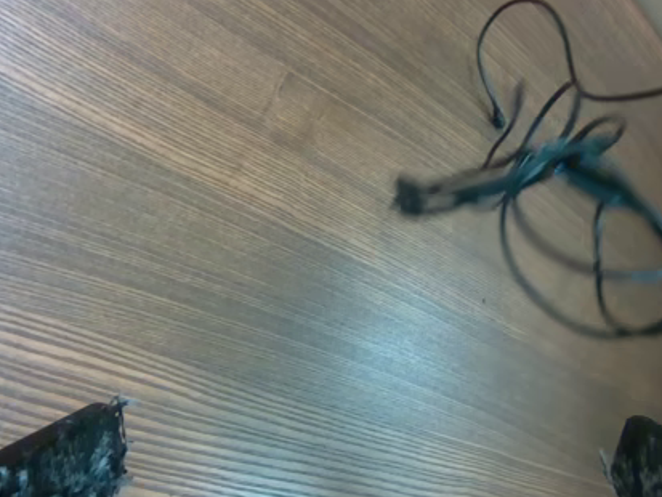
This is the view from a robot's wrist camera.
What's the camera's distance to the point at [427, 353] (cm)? The depth is 47.8cm.
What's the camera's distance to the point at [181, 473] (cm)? The depth is 39.3cm.
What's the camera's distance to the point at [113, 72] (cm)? The depth is 33.5cm.
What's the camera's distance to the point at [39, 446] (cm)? The depth is 7.7cm.
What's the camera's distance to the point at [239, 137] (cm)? The depth is 37.4cm.
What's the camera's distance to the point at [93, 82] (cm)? The depth is 33.1cm.
